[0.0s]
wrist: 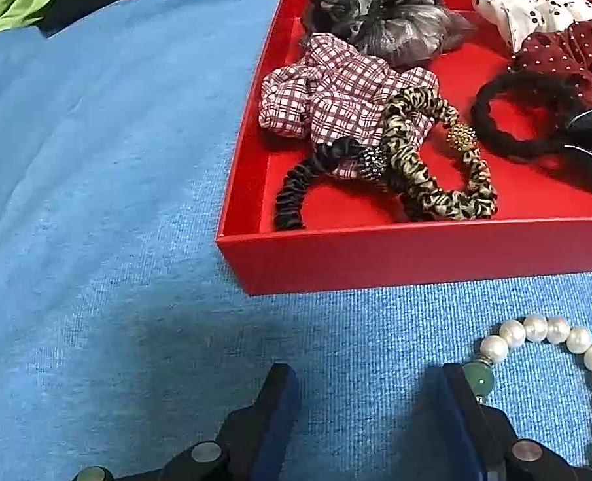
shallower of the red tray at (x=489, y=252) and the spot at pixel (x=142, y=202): The red tray at (x=489, y=252)
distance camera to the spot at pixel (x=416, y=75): 164 millimetres
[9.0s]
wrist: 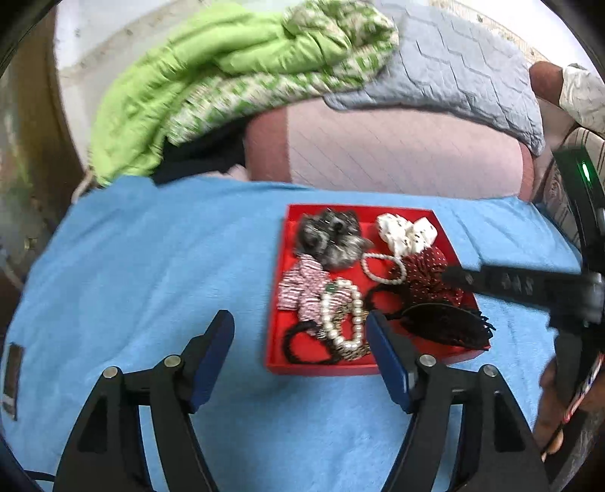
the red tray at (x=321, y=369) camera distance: 182 millimetres
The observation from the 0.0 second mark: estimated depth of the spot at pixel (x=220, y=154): 195 millimetres
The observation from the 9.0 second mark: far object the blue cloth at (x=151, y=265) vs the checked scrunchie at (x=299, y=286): The blue cloth
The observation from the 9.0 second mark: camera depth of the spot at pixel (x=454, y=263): 263 millimetres
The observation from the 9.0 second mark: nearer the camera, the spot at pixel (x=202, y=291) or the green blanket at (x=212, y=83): The spot at pixel (x=202, y=291)
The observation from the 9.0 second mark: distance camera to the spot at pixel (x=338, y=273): 289 millimetres
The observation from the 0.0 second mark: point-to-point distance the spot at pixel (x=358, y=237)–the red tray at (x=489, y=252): 44 millimetres
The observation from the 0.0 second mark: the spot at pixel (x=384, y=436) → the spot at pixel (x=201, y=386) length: 63 millimetres
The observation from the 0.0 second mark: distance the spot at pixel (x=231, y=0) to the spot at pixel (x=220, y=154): 241 millimetres
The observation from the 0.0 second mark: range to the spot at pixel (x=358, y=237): 114 millimetres
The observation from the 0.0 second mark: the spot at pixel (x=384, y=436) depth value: 108 millimetres
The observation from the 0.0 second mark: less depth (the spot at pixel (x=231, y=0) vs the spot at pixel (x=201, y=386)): The spot at pixel (x=201, y=386)
